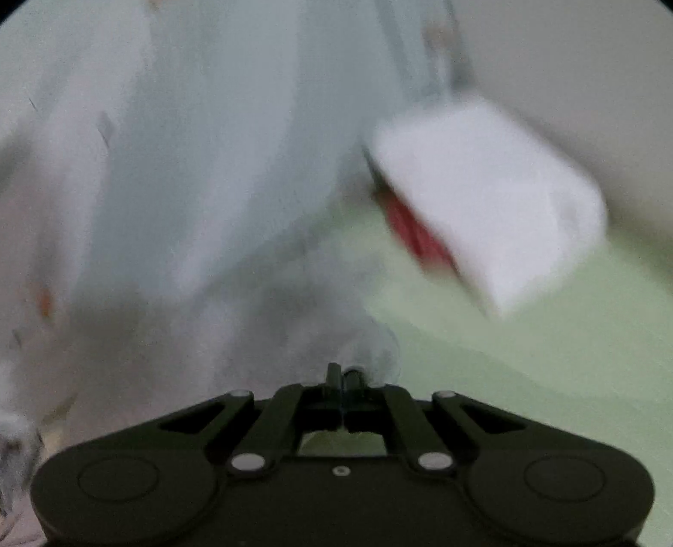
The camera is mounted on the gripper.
the point at (486,119)/the point at (229,464) closer to camera: The point at (229,464).
deeper object, the point at (332,187) vs the point at (588,229): The point at (332,187).
depth of the point at (71,246): 37.5 cm.
the point at (244,503) depth: 4.2 cm.
the point at (183,418) camera depth: 7.1 cm.
the point at (588,229) → the point at (244,503) length: 44.2 cm.
